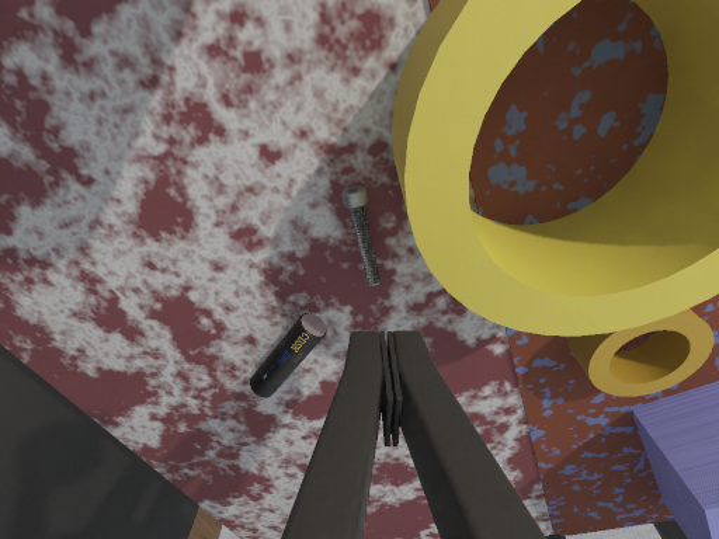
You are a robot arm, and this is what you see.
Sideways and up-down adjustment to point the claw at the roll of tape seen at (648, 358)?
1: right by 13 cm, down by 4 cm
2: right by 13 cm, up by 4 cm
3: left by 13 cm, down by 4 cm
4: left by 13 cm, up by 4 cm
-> 1: right by 13 cm, down by 4 cm
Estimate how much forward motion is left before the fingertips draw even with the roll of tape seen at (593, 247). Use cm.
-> 2 cm
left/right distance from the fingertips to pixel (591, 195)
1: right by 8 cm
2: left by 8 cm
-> 1: right by 8 cm
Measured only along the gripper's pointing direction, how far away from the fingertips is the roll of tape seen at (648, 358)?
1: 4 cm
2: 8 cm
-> 1: 4 cm
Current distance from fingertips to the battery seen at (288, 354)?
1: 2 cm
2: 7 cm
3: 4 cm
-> 2: 7 cm
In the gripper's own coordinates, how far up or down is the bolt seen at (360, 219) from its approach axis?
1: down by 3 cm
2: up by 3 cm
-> 2: up by 3 cm
